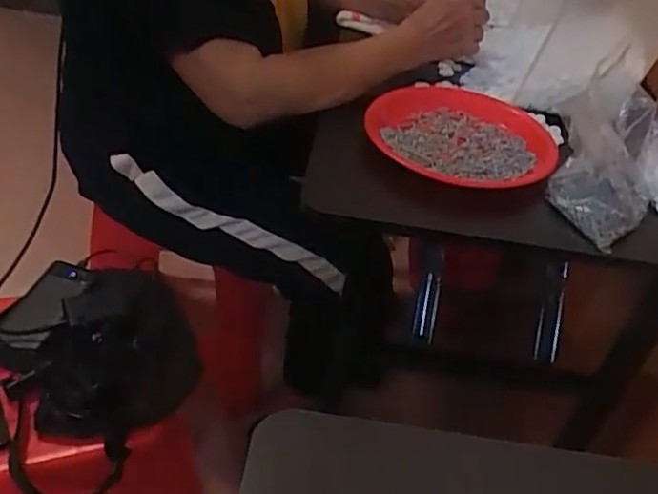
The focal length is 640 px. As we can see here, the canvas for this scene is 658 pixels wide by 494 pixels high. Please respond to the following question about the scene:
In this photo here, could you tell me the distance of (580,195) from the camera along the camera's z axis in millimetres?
726

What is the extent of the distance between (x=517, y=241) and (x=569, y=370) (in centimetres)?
28.6

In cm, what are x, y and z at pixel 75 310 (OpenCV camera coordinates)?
(-32.9, 8.3, 82.7)

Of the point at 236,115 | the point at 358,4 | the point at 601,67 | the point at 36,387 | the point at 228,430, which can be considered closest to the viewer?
the point at 601,67

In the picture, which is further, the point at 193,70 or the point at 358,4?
the point at 358,4

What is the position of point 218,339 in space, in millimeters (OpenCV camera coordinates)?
(-230, 194, 1327)

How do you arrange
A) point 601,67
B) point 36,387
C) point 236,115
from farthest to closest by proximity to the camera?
point 236,115, point 36,387, point 601,67

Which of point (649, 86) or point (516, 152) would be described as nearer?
point (516, 152)

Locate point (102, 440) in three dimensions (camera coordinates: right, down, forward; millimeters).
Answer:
(-260, 222, 730)

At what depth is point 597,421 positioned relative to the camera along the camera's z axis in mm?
884

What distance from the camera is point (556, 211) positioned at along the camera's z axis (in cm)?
73.2

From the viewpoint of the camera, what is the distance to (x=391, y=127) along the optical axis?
823mm

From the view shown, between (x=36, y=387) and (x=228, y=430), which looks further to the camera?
(x=228, y=430)

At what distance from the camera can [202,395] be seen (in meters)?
1.279

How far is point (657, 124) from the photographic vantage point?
0.761 meters

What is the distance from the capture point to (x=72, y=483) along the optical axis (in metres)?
0.748

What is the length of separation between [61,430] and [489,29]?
3.214ft

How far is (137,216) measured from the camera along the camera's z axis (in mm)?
1021

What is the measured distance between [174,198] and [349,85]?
0.314m

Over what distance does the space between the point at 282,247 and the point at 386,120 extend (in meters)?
0.267

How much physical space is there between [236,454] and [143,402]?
550 mm

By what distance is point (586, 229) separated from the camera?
0.703 m

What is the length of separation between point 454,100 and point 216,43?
34.3cm
